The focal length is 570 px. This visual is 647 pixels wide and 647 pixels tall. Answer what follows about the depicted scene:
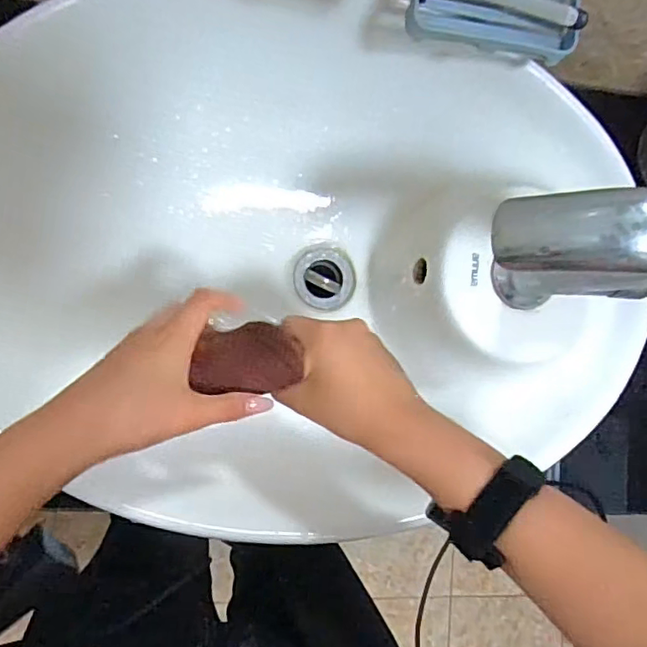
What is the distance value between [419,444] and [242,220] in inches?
12.35

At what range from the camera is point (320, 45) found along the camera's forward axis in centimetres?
48.2

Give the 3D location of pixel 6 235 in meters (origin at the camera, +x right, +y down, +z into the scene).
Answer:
(-0.249, -0.069, 0.442)

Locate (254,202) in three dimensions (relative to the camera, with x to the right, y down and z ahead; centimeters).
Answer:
(-6.7, -11.7, 55.2)

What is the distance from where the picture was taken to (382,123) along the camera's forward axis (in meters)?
0.530

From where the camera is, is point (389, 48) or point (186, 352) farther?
point (389, 48)

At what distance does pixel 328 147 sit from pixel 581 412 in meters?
0.330

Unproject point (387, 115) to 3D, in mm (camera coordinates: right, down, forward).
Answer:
(58, -191, 527)

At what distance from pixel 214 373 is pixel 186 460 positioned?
0.124 meters

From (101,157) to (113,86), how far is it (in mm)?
58

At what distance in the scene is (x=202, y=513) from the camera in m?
0.426

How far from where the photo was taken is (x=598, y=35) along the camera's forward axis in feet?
1.777

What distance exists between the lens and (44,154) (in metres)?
0.448

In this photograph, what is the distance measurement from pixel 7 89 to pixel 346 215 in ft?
0.983

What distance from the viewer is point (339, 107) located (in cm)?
52.3

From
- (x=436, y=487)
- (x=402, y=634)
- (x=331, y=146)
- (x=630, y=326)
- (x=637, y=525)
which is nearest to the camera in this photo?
(x=436, y=487)

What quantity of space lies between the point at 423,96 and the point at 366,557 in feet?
3.482

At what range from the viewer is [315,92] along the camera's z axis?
1.686ft

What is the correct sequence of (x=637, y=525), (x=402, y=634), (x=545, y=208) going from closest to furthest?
(x=545, y=208), (x=637, y=525), (x=402, y=634)

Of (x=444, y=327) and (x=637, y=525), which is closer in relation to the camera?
(x=444, y=327)

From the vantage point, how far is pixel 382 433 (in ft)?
1.100

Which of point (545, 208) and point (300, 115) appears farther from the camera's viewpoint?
point (300, 115)

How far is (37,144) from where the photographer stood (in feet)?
1.445
